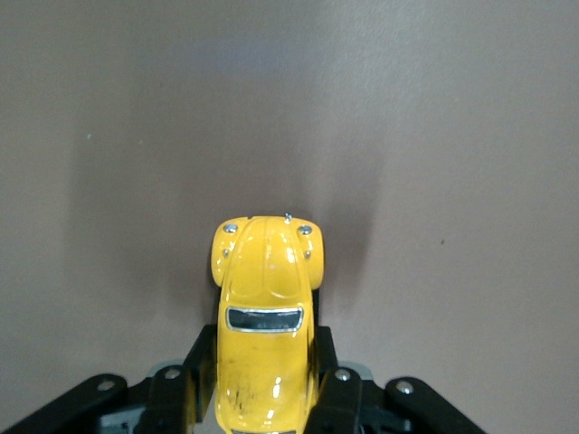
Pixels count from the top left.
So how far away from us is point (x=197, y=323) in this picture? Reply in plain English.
Point (x=197, y=323) sits about 16.3 cm away.
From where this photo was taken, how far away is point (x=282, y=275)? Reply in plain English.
About 13.2 cm.
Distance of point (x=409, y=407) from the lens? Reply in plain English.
Approximately 9.9 cm.
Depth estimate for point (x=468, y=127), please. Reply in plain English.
16.1 cm, roughly.
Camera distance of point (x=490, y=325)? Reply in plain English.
It's 17.1 cm away.
